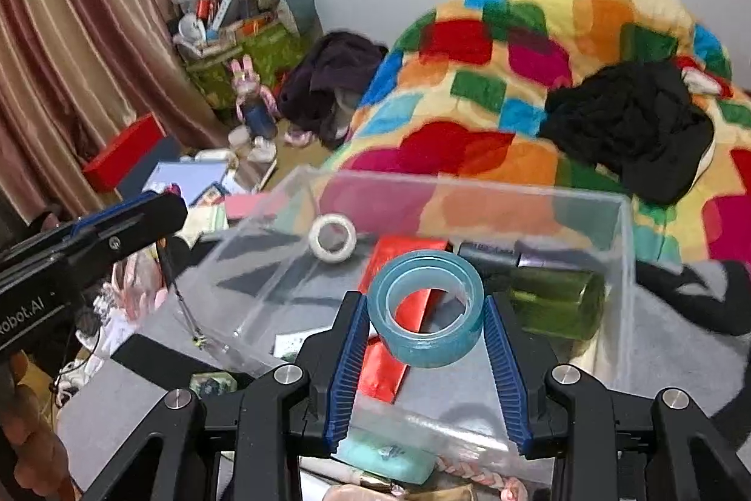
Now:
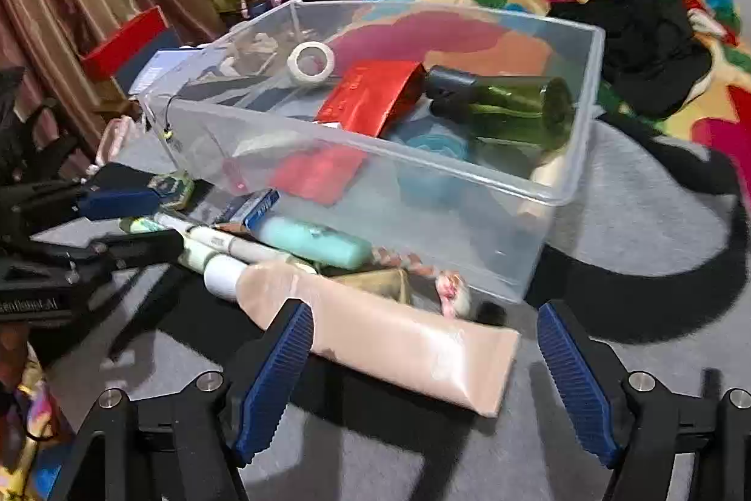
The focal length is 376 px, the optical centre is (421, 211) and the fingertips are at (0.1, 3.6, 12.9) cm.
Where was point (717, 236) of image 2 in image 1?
[736, 376]
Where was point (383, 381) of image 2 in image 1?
out of view
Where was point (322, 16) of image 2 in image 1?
[335, 183]
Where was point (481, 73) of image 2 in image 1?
[509, 243]
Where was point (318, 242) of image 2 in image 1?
[388, 463]
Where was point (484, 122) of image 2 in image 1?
[521, 310]
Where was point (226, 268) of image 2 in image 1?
[308, 489]
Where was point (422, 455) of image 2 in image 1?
out of view
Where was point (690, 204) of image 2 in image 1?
[711, 352]
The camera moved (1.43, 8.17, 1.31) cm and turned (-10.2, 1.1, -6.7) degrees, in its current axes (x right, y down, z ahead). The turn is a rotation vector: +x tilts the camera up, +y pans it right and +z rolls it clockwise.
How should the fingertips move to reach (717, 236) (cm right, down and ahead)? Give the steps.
In image 1: (736, 376)
Lens distortion: too large to triangulate
Depth ≈ 16.4 cm
Right of the camera ≈ 16.9 cm
Down from the camera ≈ 1.4 cm
Offset = (right, down, depth) - fingertips = (16.9, 1.4, 16.4) - (0.1, 3.6, 12.9) = (16.8, -2.2, 3.5) cm
Is that point where the fingertips would close? no
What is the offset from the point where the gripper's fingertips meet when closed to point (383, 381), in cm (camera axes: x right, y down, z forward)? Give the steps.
In image 1: out of view, so can't triangulate
Depth ≈ 13.9 cm
Right of the camera ≈ -1.5 cm
Down from the camera ≈ 6.8 cm
Offset = (right, down, depth) - fingertips = (-1.5, 6.8, 13.9) - (0.1, 3.6, 12.9) = (-1.6, 3.2, 1.0) cm
Is that point where the fingertips would close? no
